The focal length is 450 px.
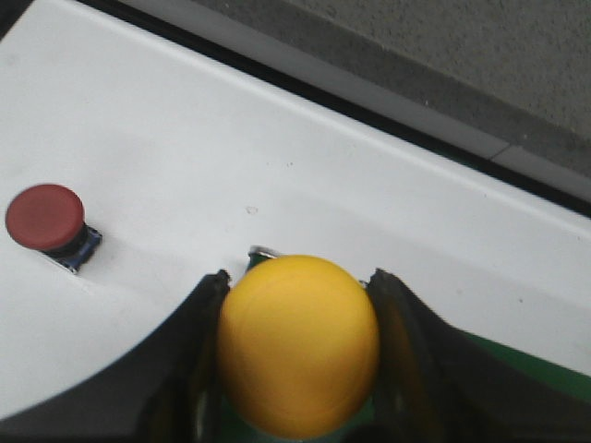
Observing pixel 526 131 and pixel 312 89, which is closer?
pixel 526 131

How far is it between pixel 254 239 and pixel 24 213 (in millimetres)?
153

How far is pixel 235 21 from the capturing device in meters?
0.350

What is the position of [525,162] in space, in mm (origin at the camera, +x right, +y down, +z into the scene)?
(198, -33, 393)

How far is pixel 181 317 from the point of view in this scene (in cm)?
9.5

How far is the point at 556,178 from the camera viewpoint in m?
0.398

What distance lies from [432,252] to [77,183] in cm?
27.9

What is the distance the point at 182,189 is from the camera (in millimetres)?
345

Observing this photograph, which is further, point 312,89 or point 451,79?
point 312,89

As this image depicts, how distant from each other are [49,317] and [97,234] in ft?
0.199

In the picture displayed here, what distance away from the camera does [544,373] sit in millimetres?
276

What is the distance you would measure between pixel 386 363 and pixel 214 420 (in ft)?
0.131

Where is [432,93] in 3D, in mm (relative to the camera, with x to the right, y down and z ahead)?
(102, -81, 342)

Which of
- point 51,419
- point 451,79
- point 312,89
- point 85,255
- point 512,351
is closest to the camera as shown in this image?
point 51,419

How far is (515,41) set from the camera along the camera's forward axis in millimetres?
347

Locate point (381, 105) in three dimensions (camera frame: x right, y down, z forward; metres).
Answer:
(0.073, -0.082, 0.389)

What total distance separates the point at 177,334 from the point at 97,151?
0.952 feet

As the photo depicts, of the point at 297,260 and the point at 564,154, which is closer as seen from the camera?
the point at 297,260

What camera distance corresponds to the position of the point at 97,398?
66 mm

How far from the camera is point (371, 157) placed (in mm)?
393

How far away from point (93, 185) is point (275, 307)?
0.899ft

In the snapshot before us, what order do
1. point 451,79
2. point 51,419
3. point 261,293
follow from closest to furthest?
1. point 51,419
2. point 261,293
3. point 451,79

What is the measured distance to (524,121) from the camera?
33.6cm
